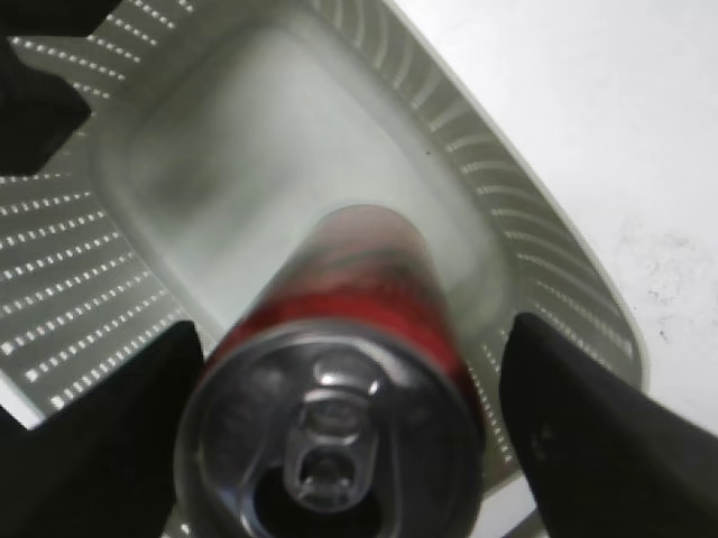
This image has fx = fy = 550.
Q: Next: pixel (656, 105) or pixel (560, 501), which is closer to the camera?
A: Should be pixel (560, 501).
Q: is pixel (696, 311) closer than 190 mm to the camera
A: No.
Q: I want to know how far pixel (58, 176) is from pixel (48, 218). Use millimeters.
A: Estimated: 21 mm.
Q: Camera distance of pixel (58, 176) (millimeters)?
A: Somewhere near 254 mm.
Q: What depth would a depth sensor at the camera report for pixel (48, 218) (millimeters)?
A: 246 mm.
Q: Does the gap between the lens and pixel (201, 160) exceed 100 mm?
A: Yes.
